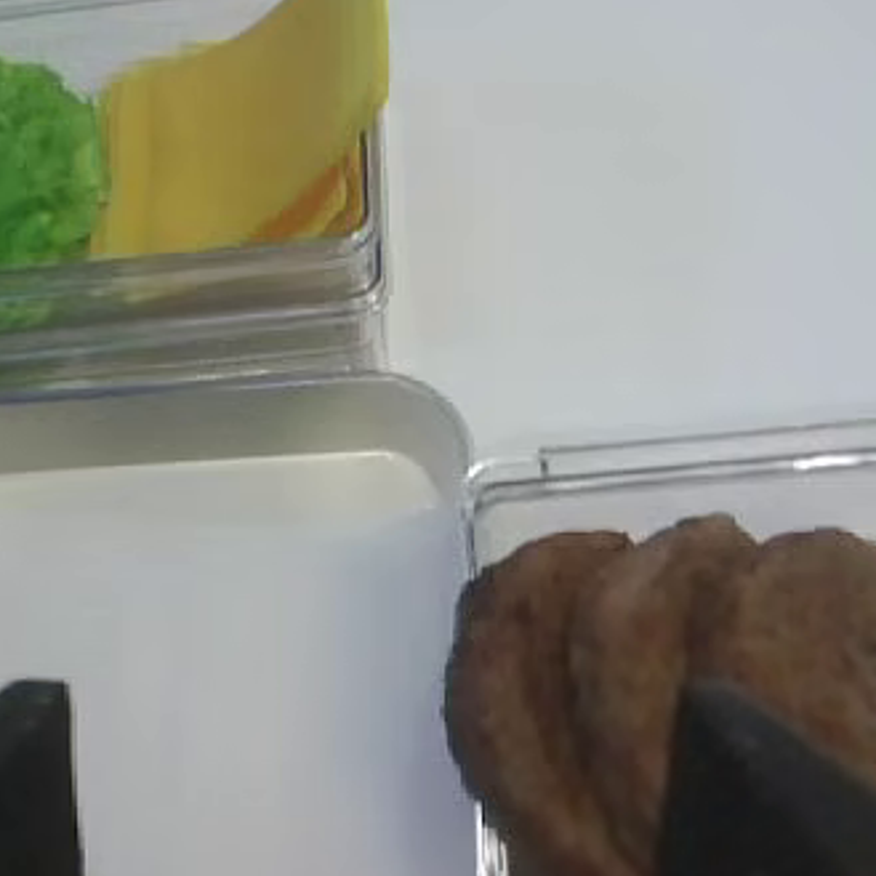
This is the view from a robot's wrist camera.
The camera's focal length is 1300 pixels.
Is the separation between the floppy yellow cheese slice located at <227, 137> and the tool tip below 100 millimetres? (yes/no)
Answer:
No
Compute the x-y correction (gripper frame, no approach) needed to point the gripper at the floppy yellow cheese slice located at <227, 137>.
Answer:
Left: 41 millimetres / up: 30 millimetres
